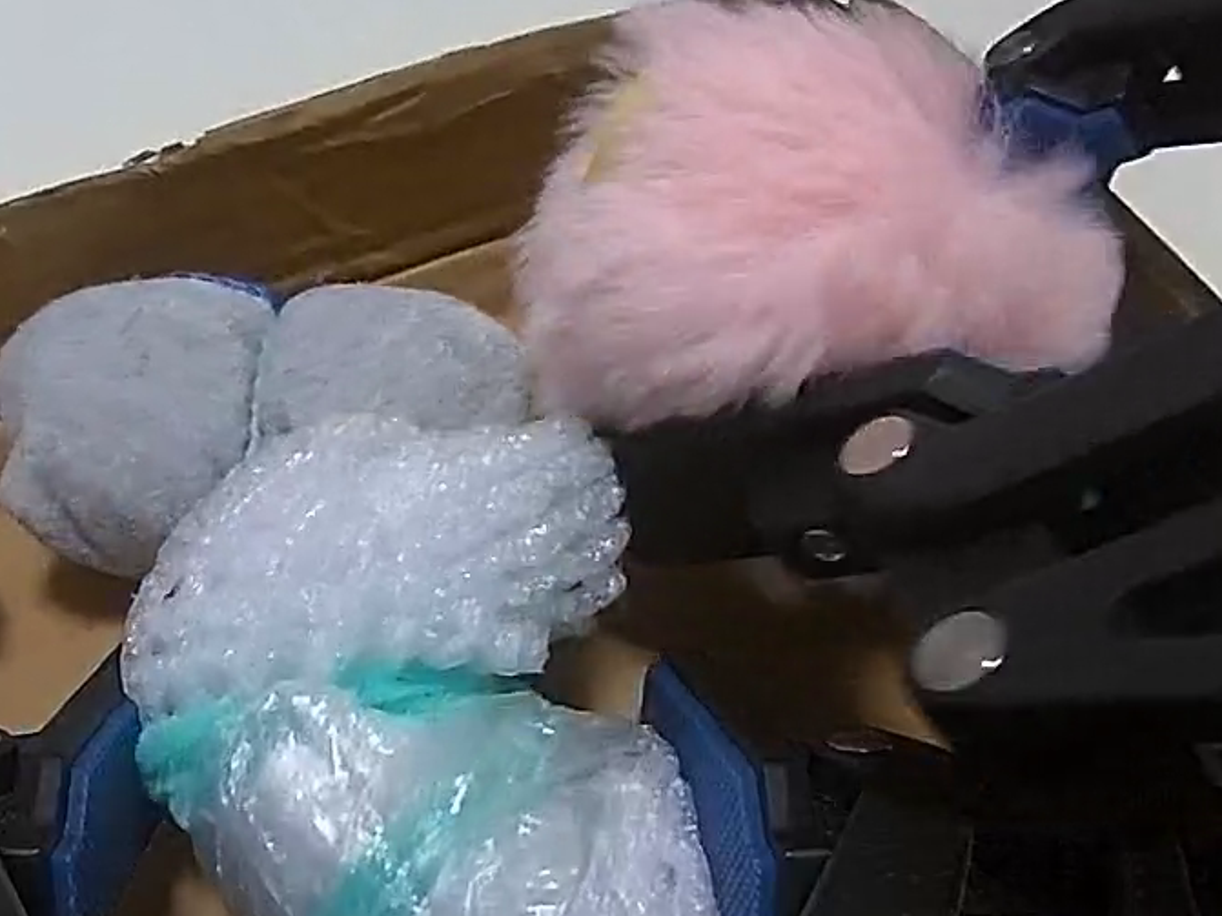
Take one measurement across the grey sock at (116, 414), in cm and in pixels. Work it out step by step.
Physical size: about 3.4 cm
Edge pixels: (84, 565), (146, 279)
Size in the image = sqrt((146 - 84)^2 + (565 - 279)^2) = 293 px
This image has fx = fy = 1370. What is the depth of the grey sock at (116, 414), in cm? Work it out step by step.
Depth = focal length * physical size / size in the image = 1370 * 3.4 / 293 = 15.9 cm
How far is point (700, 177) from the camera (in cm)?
12.7
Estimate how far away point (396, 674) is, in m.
0.12
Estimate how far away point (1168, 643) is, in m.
0.08
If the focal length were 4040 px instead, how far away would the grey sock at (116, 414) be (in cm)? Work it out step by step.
Depth = focal length * physical size / size in the image = 4040 * 3.4 / 293 = 46.9 cm
